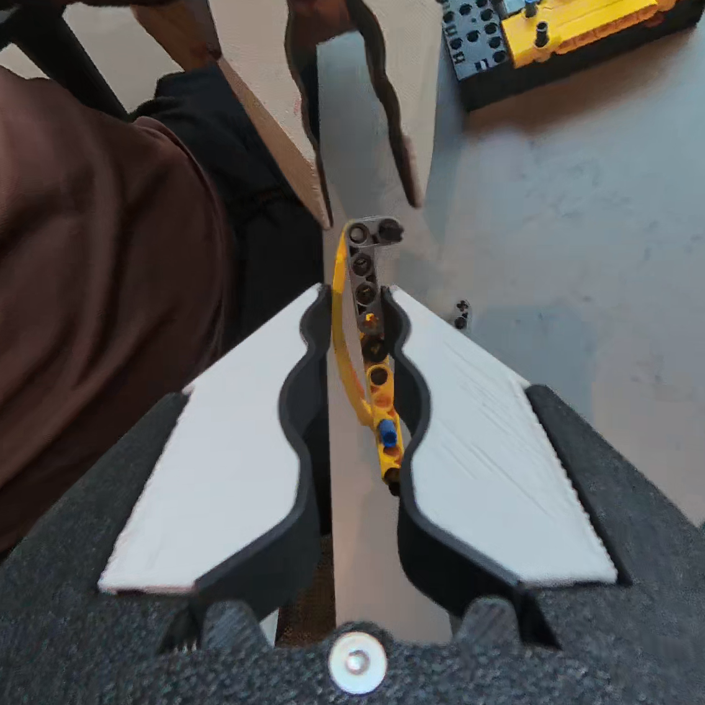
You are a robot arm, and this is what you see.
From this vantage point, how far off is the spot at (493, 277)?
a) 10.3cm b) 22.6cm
b
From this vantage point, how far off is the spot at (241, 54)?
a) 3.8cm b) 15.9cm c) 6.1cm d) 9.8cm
b
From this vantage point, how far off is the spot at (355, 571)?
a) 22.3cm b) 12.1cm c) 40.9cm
a
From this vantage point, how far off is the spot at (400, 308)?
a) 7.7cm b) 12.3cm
b
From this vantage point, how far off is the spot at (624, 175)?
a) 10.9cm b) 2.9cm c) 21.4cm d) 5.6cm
c
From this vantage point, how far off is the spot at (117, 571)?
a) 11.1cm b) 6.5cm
b
